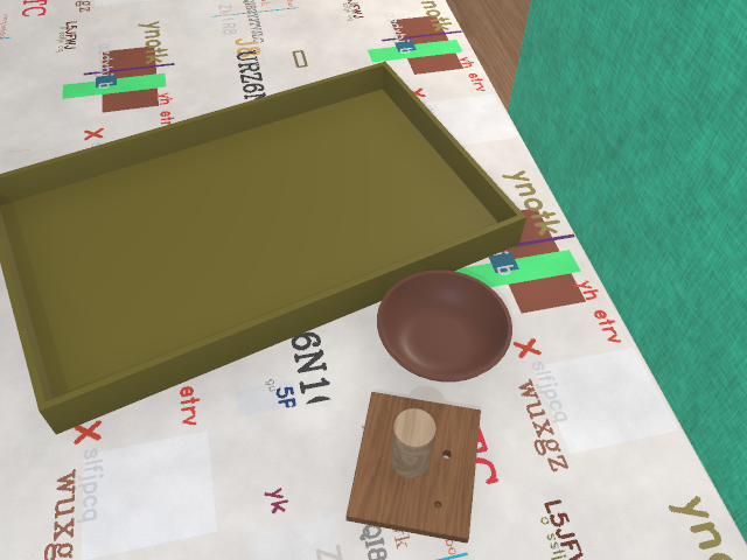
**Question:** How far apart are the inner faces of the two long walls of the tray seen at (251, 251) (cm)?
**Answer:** ~23 cm

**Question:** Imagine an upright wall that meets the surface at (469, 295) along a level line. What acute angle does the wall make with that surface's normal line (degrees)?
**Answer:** ~51°

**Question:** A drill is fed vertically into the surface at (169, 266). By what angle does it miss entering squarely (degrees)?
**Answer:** ~0°

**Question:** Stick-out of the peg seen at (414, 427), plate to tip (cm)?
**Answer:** ~4 cm

